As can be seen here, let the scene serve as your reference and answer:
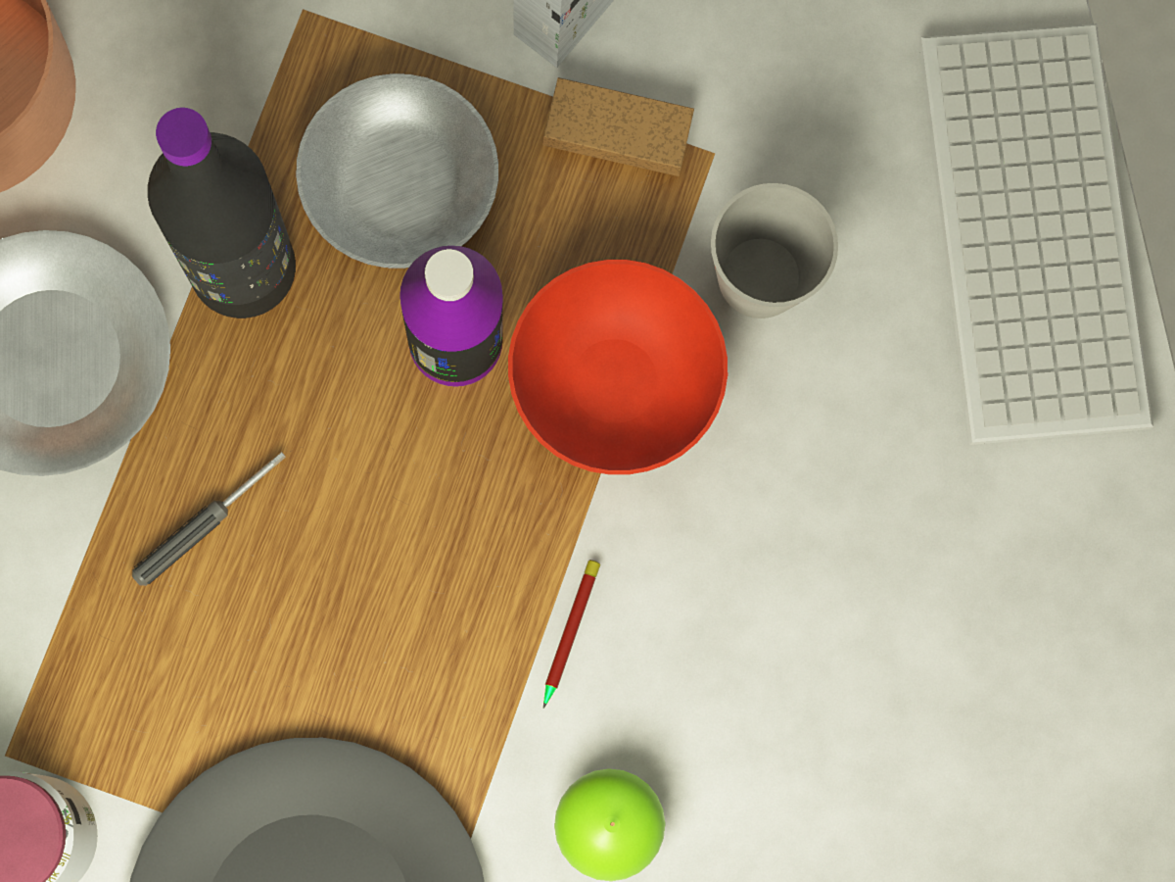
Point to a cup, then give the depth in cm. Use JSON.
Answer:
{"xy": [773, 249], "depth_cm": 159.4}

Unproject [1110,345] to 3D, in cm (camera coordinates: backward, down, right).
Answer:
(-157.7, -6.8, 37.1)

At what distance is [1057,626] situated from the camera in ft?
5.105

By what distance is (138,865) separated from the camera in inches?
58.54

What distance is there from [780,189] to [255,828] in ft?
1.845

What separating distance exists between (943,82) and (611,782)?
1.834 ft

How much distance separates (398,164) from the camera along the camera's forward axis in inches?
62.78

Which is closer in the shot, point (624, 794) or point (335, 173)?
point (624, 794)

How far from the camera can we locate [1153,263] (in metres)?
2.396

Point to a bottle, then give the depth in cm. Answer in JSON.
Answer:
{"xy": [452, 315], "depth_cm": 141.9}

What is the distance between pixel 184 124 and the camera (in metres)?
1.286

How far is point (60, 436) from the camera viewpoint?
5.075ft

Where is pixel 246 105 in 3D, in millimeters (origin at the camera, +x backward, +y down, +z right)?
(-1603, -242, -246)

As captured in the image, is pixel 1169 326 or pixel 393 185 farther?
pixel 1169 326

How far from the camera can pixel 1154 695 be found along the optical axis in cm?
155.0

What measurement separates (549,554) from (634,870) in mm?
229

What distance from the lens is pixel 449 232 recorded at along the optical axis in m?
1.577

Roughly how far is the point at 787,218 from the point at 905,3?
0.207 m

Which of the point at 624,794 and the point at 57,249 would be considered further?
the point at 57,249
